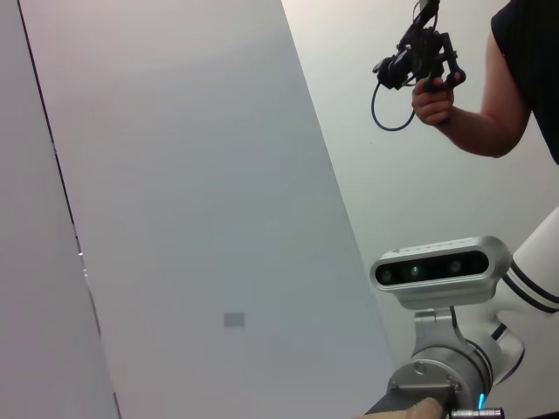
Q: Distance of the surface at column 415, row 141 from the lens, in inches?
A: 81.9 inches
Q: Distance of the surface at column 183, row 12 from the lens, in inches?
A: 34.0 inches
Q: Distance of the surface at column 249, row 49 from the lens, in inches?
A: 33.3 inches
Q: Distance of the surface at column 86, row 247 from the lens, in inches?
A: 31.3 inches
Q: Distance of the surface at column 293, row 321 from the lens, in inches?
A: 29.9 inches
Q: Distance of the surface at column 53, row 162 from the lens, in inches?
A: 32.4 inches
